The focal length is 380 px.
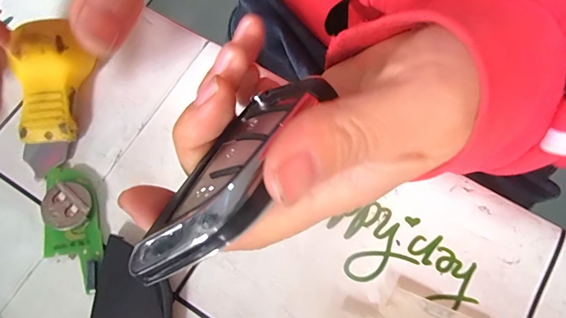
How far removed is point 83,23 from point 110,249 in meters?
0.085

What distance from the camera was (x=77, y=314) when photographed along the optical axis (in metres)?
0.151

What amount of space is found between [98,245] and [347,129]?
11.6 centimetres

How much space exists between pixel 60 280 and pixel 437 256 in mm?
152

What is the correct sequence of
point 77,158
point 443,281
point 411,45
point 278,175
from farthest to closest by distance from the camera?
1. point 77,158
2. point 443,281
3. point 411,45
4. point 278,175

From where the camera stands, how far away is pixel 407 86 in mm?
100

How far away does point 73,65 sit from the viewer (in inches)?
6.66

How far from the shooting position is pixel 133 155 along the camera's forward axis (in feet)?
0.555

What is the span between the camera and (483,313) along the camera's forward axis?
14.6cm

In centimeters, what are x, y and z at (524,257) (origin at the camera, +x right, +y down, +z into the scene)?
(9.5, 3.9, 15.1)

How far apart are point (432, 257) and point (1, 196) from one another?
0.183 meters

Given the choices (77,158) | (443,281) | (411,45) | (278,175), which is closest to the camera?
(278,175)

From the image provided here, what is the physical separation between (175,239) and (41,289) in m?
0.095

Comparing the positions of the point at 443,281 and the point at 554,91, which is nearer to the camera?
the point at 554,91

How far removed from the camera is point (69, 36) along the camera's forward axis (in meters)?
0.170

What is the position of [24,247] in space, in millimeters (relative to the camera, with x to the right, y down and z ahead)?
(-107, 37, 159)

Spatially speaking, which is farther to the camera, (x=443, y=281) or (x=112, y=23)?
(x=443, y=281)

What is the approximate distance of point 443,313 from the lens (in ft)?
0.478

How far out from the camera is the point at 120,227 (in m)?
0.160

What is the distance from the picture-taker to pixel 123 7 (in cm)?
12.0

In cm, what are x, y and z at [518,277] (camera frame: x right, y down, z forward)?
(9.2, 4.6, 14.9)

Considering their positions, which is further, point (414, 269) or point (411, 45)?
point (414, 269)
